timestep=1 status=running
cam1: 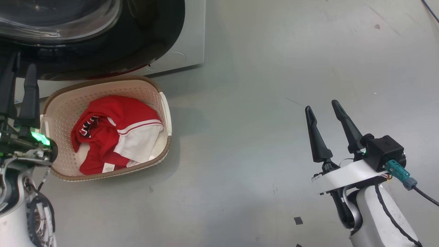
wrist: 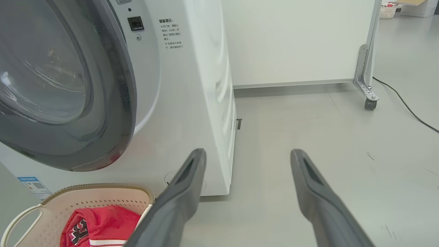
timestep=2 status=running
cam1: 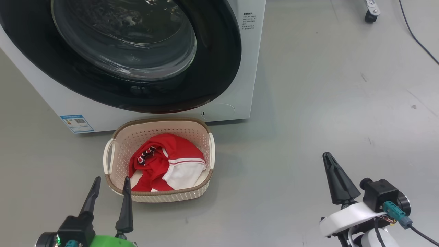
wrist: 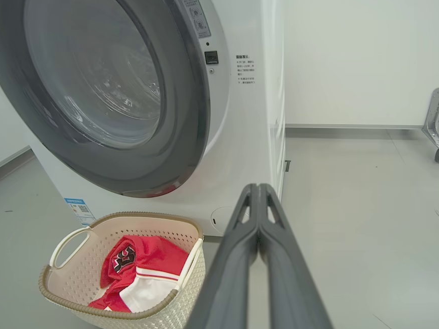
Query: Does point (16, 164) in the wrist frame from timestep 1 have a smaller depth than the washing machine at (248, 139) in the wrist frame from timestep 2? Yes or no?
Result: No.
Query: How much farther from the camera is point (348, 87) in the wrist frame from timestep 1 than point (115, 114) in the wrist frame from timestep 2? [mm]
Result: 531 millimeters.
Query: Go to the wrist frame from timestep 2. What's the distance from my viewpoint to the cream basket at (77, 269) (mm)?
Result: 563 millimeters.
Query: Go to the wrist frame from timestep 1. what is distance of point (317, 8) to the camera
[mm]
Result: 882 millimeters.
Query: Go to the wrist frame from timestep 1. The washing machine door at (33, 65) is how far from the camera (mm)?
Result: 480 millimeters.
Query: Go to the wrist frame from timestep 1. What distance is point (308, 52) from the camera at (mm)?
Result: 976 millimeters.
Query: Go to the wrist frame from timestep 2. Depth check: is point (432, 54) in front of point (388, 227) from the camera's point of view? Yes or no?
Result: No.
